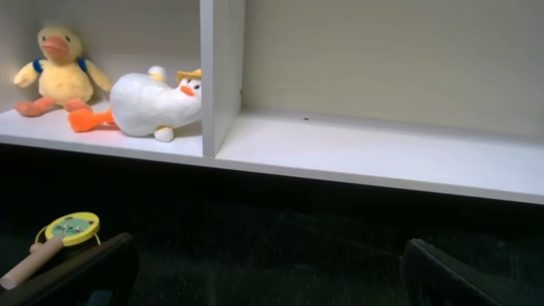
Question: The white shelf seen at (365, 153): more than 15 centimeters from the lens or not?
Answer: Yes.

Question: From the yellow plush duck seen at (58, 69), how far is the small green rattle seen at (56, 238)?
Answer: Approx. 23.8 centimeters.

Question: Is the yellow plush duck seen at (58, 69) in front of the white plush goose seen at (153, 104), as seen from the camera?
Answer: No.

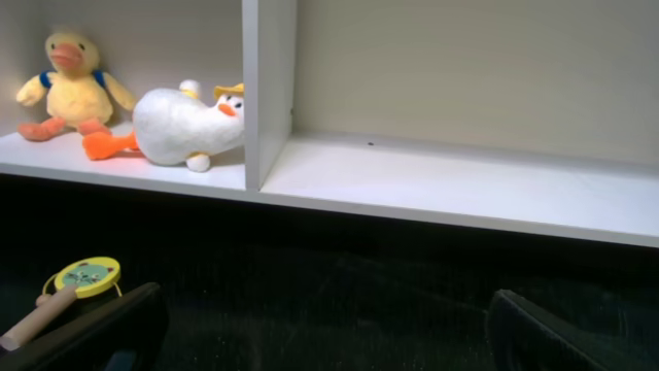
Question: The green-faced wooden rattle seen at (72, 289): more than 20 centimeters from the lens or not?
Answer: Yes.

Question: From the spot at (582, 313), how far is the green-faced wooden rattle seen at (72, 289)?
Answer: Approx. 45.6 centimeters.

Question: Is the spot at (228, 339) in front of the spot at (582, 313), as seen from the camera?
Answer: Yes.

